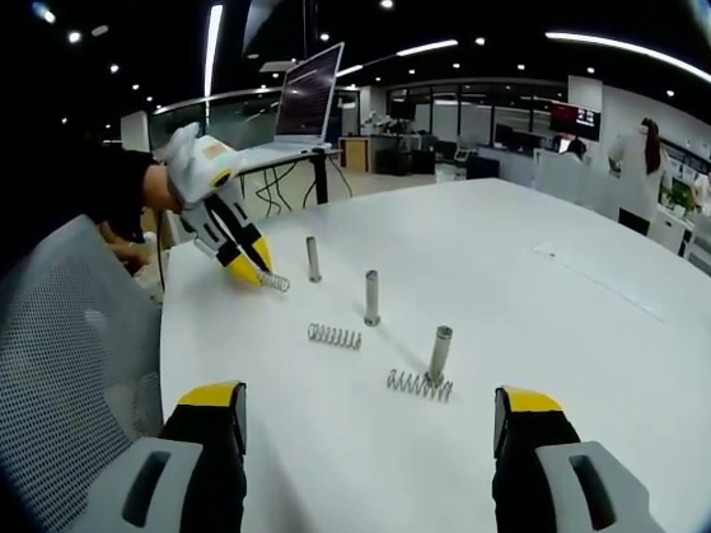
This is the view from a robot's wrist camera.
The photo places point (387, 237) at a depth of 47.0 centimetres.
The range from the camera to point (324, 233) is 49.7 centimetres.
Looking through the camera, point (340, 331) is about 26.6 centimetres away.
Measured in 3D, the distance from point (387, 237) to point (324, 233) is 11.6 centimetres.
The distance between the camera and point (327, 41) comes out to 355.9 centimetres.
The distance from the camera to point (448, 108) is 490.2 centimetres.
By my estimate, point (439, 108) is 501.7 centimetres from the camera.
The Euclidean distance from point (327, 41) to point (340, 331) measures 528.5 centimetres.
